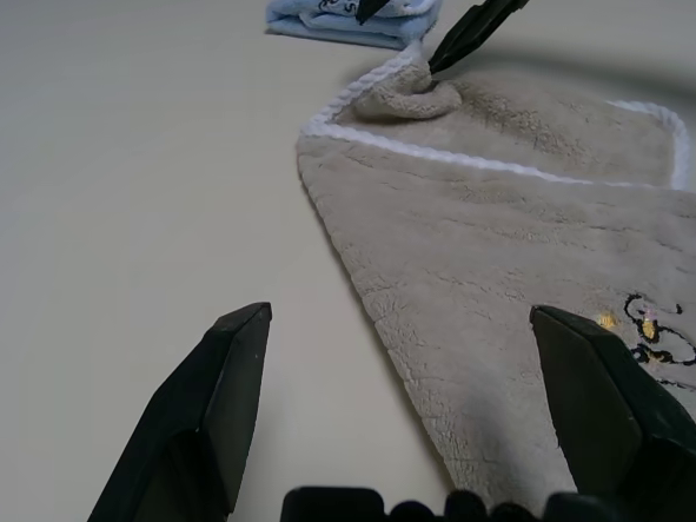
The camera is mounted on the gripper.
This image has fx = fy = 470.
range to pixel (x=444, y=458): 0.166 m
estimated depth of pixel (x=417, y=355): 0.201 m
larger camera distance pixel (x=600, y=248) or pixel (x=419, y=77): pixel (x=419, y=77)
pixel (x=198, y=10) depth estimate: 0.590 m
